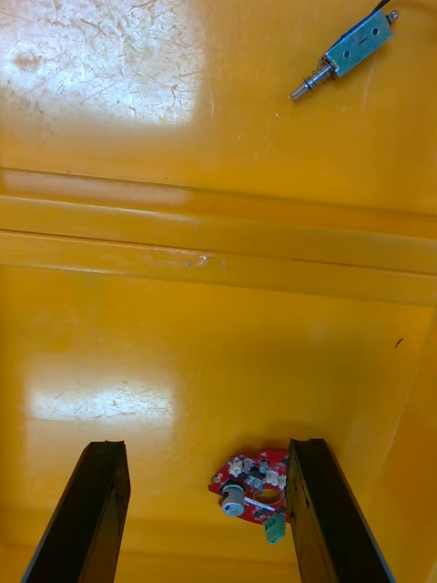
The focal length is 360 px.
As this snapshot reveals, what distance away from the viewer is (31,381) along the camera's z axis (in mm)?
245

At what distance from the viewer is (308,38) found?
0.180 m

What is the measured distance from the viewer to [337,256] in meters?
0.153

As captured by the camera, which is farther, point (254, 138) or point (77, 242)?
point (254, 138)

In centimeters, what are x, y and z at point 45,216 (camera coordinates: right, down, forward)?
(-6.8, -2.7, 14.8)

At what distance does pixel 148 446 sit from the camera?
10.38 inches

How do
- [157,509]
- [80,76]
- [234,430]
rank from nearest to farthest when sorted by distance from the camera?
[80,76]
[234,430]
[157,509]

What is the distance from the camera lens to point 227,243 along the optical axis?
15.1 cm

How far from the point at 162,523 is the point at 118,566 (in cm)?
5.6

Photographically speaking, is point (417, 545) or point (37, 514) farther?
point (37, 514)

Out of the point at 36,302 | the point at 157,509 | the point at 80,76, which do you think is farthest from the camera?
the point at 157,509

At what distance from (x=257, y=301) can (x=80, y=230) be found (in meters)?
0.119

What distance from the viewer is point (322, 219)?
0.172m

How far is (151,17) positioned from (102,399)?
0.231 metres

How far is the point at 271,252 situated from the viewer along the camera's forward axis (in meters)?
0.152

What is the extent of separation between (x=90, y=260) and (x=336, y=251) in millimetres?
105

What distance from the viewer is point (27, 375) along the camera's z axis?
0.244 metres

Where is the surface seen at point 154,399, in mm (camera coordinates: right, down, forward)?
(-39, 82, 250)

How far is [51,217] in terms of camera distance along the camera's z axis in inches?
5.82

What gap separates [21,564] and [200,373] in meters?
0.230

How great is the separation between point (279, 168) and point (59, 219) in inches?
4.73

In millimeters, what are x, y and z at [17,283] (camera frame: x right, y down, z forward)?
(-120, 1, 222)
